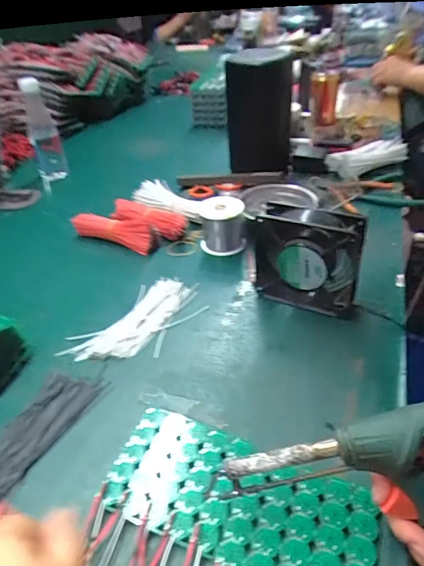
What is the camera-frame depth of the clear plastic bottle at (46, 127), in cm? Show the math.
Edge pixels: (25, 77), (57, 180)
True size across the line of sight: about 22.7 cm
Apparent size = sqrt((57 - 25)^2 + (180 - 77)^2) = 108 px
Focal length: about 420 px
Depth = focal length * true size / apparent size = 420 * 22.7 / 108 = 88.3 cm
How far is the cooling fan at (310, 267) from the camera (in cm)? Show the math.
Edge pixels: (323, 208), (323, 314)
True size across the line of sight: about 12.6 cm
Apparent size = 314 - 208 = 106 px
Depth = focal length * true size / apparent size = 420 * 12.6 / 106 = 49.9 cm
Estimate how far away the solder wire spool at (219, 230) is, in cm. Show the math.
Edge pixels: (221, 195), (221, 256)
True size across the line of sight: about 9.3 cm
Apparent size = 256 - 195 = 61 px
Depth = focal length * true size / apparent size = 420 * 9.3 / 61 = 64.0 cm
